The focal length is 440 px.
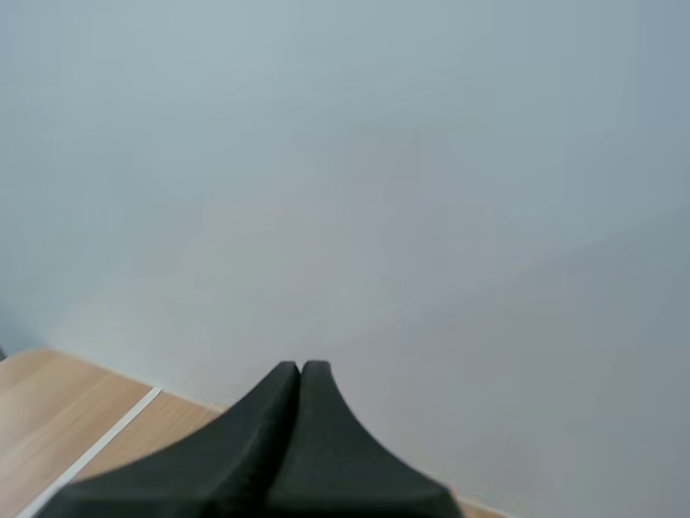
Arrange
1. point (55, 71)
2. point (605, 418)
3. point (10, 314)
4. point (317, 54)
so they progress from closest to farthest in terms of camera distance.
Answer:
point (317, 54), point (605, 418), point (55, 71), point (10, 314)

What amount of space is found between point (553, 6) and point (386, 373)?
0.262m

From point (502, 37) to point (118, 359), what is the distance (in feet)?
1.707

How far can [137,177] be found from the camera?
34.7 centimetres

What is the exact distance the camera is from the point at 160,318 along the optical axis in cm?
43.9

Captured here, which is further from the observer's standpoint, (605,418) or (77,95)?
(77,95)

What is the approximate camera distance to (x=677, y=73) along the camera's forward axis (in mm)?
174

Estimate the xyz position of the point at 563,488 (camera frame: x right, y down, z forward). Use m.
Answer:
(0.169, 0.177, 0.329)

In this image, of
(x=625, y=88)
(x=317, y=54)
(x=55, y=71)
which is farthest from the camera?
(x=55, y=71)

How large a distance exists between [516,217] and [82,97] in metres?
0.319

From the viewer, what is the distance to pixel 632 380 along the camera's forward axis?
0.257 meters

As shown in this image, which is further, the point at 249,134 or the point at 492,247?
the point at 249,134

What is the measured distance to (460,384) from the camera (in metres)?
0.318

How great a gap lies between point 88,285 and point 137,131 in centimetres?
22.3

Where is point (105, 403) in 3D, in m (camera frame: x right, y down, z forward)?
(-0.265, 0.160, 0.482)

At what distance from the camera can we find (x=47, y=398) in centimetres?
49.0

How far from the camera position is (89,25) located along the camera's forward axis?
0.952 ft

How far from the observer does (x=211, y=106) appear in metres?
0.284

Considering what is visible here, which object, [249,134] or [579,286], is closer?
[579,286]

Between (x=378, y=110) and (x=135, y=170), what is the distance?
0.213 metres

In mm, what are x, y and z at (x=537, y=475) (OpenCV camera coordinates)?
(150, 169, 334)

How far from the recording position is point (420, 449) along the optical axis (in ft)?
1.242

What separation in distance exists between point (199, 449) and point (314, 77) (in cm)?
22.0
